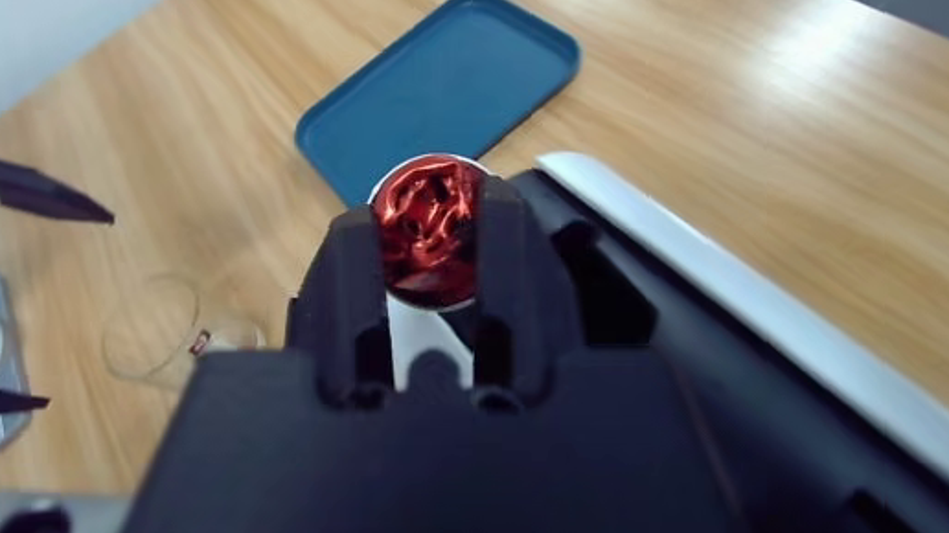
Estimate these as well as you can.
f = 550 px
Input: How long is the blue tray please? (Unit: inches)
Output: Around 9.5 in, longest side.
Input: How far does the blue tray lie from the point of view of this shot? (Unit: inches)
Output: Around 19.7 in.
